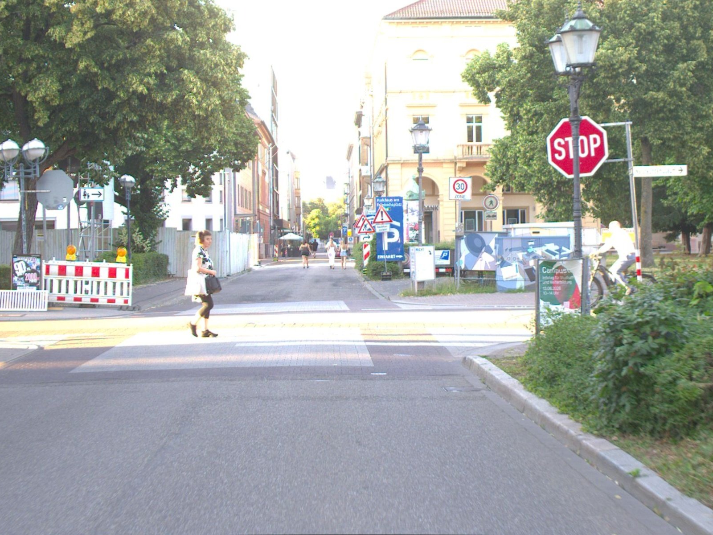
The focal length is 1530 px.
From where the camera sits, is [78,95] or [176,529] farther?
[78,95]

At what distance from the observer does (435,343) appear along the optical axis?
75.6 ft

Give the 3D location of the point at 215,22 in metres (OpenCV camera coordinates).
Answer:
(-3.49, -6.03, 37.89)

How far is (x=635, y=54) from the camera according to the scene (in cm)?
4741

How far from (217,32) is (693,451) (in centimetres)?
2879

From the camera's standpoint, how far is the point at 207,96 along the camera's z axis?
119ft

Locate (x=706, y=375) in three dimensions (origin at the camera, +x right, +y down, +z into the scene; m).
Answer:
(2.38, 0.73, 10.41)

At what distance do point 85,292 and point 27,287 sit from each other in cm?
208

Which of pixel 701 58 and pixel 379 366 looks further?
pixel 701 58

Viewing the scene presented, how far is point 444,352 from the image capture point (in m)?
21.4

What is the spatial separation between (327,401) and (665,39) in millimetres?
35290

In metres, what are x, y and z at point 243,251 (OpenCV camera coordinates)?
(-5.28, -0.74, 71.64)

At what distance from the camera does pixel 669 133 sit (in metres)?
49.3

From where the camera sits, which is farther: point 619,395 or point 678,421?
point 619,395

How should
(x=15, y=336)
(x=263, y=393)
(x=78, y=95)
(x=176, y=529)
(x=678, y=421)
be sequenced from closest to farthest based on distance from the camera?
(x=176, y=529) → (x=678, y=421) → (x=263, y=393) → (x=15, y=336) → (x=78, y=95)

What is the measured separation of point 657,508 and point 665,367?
2.18m

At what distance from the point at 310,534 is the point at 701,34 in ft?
149

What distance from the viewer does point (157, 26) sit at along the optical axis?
35.5 metres

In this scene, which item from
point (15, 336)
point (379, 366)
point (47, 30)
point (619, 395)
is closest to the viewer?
point (619, 395)

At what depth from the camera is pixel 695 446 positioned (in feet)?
34.0

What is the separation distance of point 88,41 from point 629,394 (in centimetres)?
2631

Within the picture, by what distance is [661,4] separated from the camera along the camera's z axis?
48.6 metres

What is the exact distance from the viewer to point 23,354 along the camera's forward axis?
22.0 m
